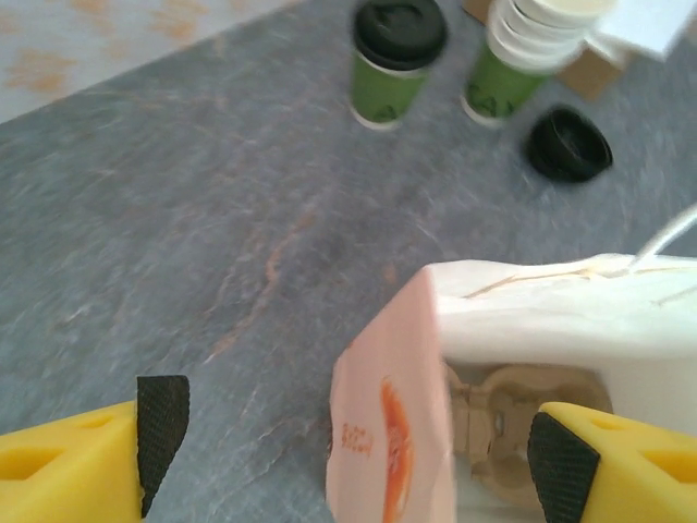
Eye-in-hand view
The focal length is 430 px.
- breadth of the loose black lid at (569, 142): 0.08 metres
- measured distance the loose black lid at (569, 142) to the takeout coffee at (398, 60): 0.23 metres
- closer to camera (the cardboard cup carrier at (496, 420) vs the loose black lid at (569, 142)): the cardboard cup carrier
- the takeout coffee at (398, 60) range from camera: 0.37 metres
